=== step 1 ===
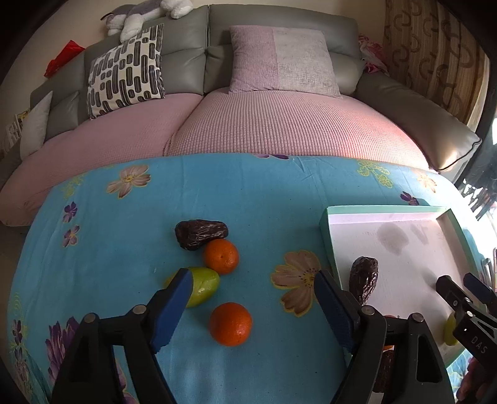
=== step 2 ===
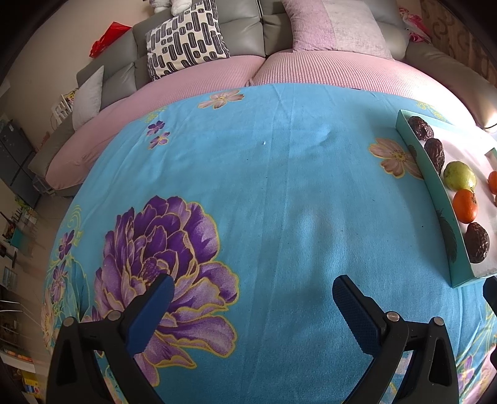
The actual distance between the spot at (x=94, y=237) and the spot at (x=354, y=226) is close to 30.2cm.
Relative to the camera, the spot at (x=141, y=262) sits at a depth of 16.1cm.
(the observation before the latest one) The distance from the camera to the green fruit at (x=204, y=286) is 15.8cm.
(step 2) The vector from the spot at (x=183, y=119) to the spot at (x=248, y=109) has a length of 12.0cm.
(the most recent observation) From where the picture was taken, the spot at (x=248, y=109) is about 27.0cm away.
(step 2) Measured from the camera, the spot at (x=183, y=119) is 29.4cm away.
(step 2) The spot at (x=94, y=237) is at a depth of 19.2cm.
